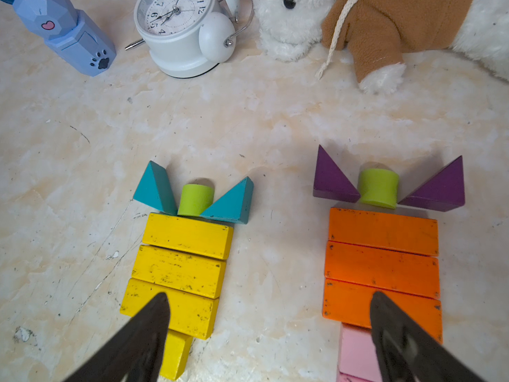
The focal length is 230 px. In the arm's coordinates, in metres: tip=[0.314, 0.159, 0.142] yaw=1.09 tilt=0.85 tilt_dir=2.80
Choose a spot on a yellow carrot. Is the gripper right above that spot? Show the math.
Yellow carrot: pixel (179, 270)
Where the gripper would land: (287, 290)
Offset right in the picture ≈ -0.103 m
Offset up in the picture ≈ 0.015 m
Picture right, in the arm's axes = (cos(yaw), sin(yaw)) = (cos(1.09), sin(1.09)) = (0.462, 0.887)
Picture up, in the arm's axes = (-sin(yaw), cos(yaw)) = (-0.887, 0.462)
Move = offset right × picture right + offset up × picture up = -0.103 × (0.462, 0.887) + 0.015 × (-0.887, 0.462) = (-0.061, -0.084) m
New position = tip + move = (0.314, 0.159) + (-0.061, -0.084) = (0.253, 0.075) m
Length of the move = √((-0.061)² + (-0.084)²) = 0.104 m
Lined up (within 0.02 m)? 0.104 ≥ 0.02, so no
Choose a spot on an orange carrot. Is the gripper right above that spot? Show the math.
Orange carrot: pixel (383, 266)
Where the gripper would land: (287, 290)
Offset right in the picture ≈ 0.082 m
Offset up in the picture ≈ 0.020 m
Picture right, in the arm's axes = (cos(yaw), sin(yaw)) = (cos(1.09), sin(1.09)) = (0.462, 0.887)
Picture up, in the arm's axes = (-sin(yaw), cos(yaw)) = (-0.887, 0.462)
Move = offset right × picture right + offset up × picture up = 0.082 × (0.462, 0.887) + 0.020 × (-0.887, 0.462) = (0.020, 0.082) m
New position = tip + move = (0.314, 0.159) + (0.020, 0.082) = (0.334, 0.241) m
Length of the move = √(0.020² + 0.082²) = 0.084 m
Lined up (within 0.02 m)? 0.084 ≥ 0.02, so no
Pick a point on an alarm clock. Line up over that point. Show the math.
Alarm clock: pixel (179, 18)
Where the gripper would land: (287, 290)
Offset right in the picture ≈ -0.119 m
Offset up in the picture ≈ 0.278 m
Picture right, in the arm's axes = (cos(yaw), sin(yaw)) = (cos(1.09), sin(1.09)) = (0.462, 0.887)
Picture up, in the arm's axes = (-sin(yaw), cos(yaw)) = (-0.887, 0.462)
Move = offset right × picture right + offset up × picture up = -0.119 × (0.462, 0.887) + 0.278 × (-0.887, 0.462) = (-0.302, 0.023) m
New position = tip + move = (0.314, 0.159) + (-0.302, 0.023) = (0.012, 0.182) m
Length of the move = √((-0.302)² + 0.023²) = 0.303 m
Lined up before the move (within 0.02 m)? 0.303 ≥ 0.02, so no
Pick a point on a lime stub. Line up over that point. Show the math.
Lime stub: pixel (195, 199)
Where the gripper would land: (287, 290)
Offset right in the picture ≈ -0.092 m
Offset up in the picture ≈ 0.079 m
Picture right, in the arm's axes = (cos(yaw), sin(yaw)) = (cos(1.09), sin(1.09)) = (0.462, 0.887)
Picture up, in the arm's axes = (-sin(yaw), cos(yaw)) = (-0.887, 0.462)
Move = offset right × picture right + offset up × picture up = -0.092 × (0.462, 0.887) + 0.079 × (-0.887, 0.462) = (-0.113, -0.045) m
New position = tip + move = (0.314, 0.159) + (-0.113, -0.045) = (0.201, 0.114) m
Length of the move = √((-0.113)² + (-0.045)²) = 0.122 m
Lined up before the move (within 0.02 m)? 0.122 ≥ 0.02, so no
